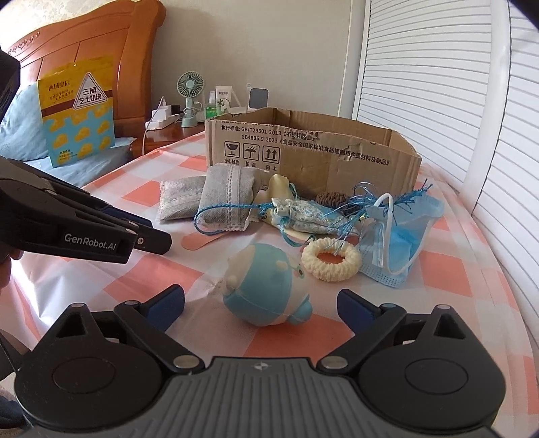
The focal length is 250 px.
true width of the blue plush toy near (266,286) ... 4cm
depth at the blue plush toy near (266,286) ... 12cm
